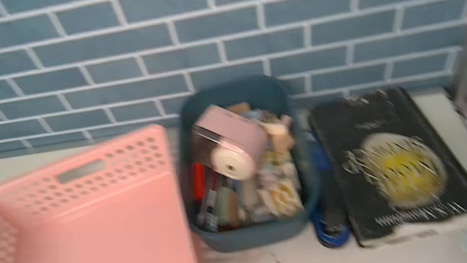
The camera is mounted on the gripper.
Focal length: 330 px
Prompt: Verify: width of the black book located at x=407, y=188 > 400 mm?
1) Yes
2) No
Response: 2

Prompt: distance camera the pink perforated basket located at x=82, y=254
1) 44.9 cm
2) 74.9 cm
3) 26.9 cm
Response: 1

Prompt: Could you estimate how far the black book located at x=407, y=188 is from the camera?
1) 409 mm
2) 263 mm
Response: 1

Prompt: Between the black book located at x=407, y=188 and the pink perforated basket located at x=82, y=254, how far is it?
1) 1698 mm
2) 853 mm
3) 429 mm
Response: 3

